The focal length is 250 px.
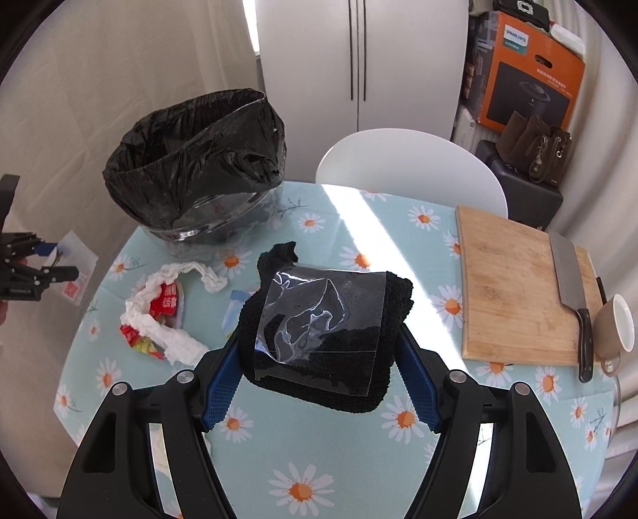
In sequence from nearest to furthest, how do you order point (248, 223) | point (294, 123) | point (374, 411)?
point (374, 411), point (248, 223), point (294, 123)

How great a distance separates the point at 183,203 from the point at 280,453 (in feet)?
0.898

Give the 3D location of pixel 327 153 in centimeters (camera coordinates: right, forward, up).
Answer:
(1.9, 45.1, 22.2)

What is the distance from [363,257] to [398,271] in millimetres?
50

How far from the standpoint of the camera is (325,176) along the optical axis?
1.528 feet

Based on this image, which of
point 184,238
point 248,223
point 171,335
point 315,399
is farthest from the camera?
point 248,223

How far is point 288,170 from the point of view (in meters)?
1.518

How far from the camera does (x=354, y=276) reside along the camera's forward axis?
0.338 ft

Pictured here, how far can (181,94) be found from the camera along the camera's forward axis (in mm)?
587

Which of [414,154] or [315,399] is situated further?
[414,154]

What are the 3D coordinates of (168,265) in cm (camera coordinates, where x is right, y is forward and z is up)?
(-21.1, 30.0, 0.0)

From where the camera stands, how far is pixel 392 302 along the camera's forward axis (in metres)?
0.097

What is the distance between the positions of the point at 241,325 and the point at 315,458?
0.626 ft

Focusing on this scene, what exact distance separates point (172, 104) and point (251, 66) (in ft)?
1.890

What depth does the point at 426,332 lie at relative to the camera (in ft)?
0.851

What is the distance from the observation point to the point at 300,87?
1023 mm

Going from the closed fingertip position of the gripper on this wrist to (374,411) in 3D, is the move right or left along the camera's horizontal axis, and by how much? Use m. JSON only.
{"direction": "right", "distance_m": 0.056}

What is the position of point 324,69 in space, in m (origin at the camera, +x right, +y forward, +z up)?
(0.032, 0.913, 0.953)

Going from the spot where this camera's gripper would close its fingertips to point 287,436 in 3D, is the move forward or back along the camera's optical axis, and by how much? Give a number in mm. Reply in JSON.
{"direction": "forward", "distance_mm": 75}

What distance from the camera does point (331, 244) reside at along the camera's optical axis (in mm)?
342

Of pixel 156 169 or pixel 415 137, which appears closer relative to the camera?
pixel 156 169

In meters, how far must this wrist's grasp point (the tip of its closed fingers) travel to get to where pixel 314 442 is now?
0.158

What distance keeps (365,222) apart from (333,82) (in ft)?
3.386

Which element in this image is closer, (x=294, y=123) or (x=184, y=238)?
(x=184, y=238)

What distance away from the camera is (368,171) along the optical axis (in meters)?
0.452

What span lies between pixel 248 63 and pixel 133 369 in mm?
1278

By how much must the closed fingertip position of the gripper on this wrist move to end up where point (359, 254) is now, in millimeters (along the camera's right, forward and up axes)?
(55, 202, 52)
